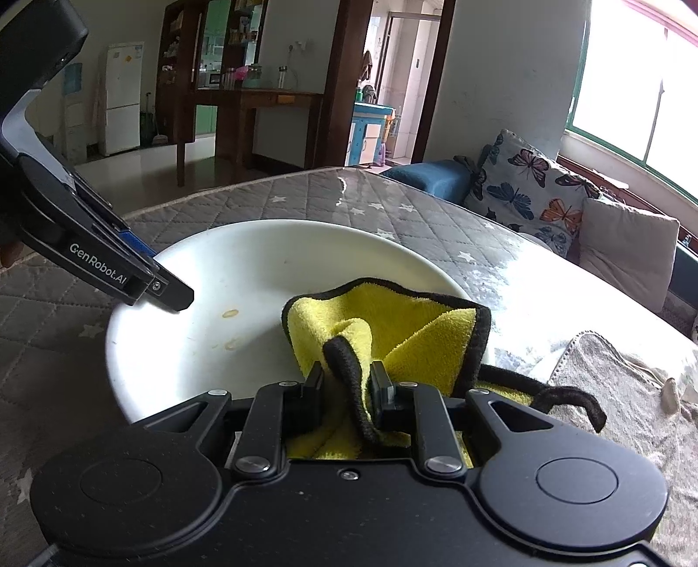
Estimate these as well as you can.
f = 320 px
Input: camera to pixel (94, 128) distance pls
Use m. Number only.
Output: 2.762
Input: Tell me how far into the scene pixel (258, 193) sits, measured from the camera. Use m. Number only.
Output: 0.437
Input: Not the pixel distance, the real one: how far is pixel (94, 128) from pixel (258, 193) (m)? Number only.
Output: 4.266
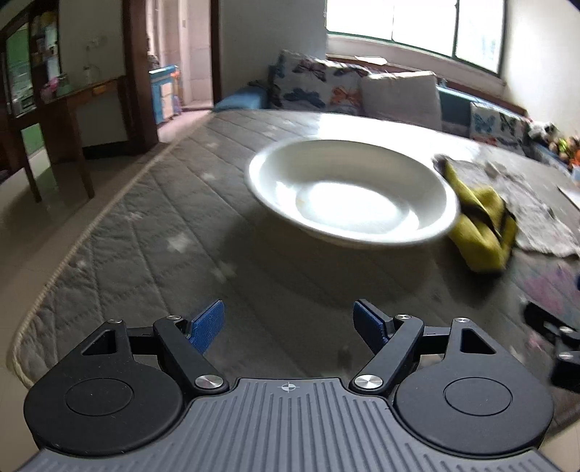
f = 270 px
Input: camera to pixel (464, 204) distance pls
Use m. Number only.
Output: 0.239
Input: Tell me how far into the scene pixel (216, 310) sits, measured from the camera. Use m. Number only.
Output: 0.125
Input: Not the pixel distance, the real one: how far is pixel (235, 305) from pixel (267, 198) (m)? Number only.
Output: 0.091
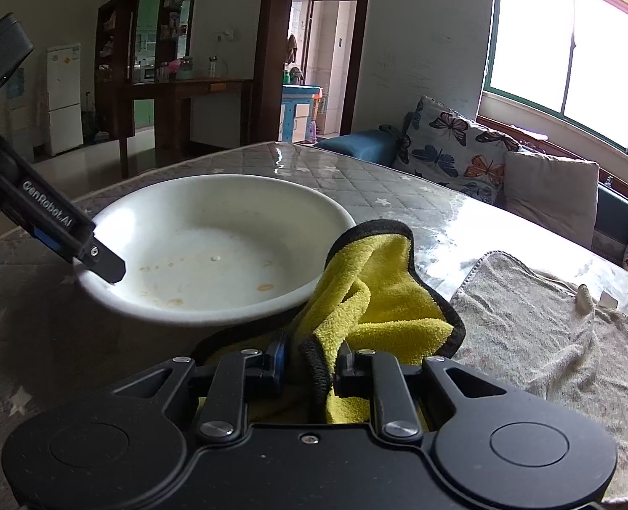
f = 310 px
Input: camera to pixel (408, 38) distance pls
Use m. Number only.
Output: 1.485
Input: Tell me how far into the scene pixel (257, 34) sits, measured from the camera. Use m. Number only.
Output: 1.908
Input: Not the pixel distance, the real one: how far is pixel (308, 254) from pixel (251, 264) (m)? Number only.
Output: 0.047
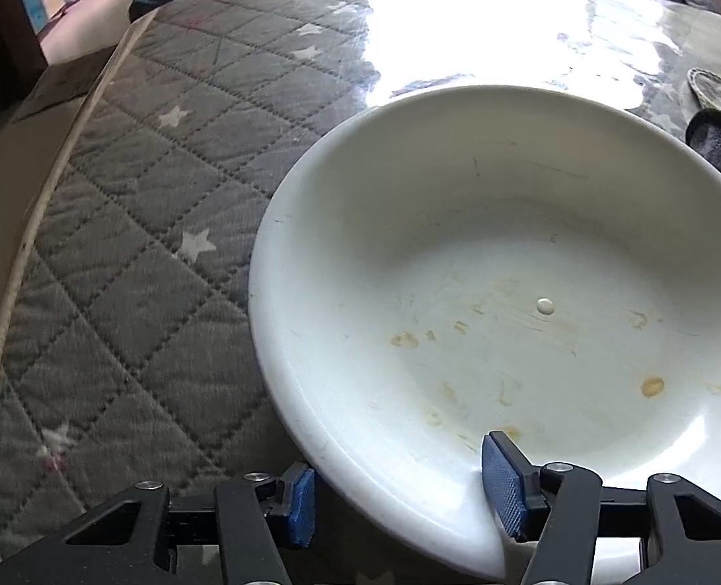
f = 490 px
Input: camera to pixel (513, 265) distance pls
Use m. Number only.
Output: 0.206
Input: Tell me how far into the scene pixel (301, 37) sits, measured from the camera. Use m. Number only.
Output: 0.348
Input: Not the pixel distance, the real one: how far is pixel (555, 280) from pixel (205, 395) (m)? Number only.
Output: 0.152
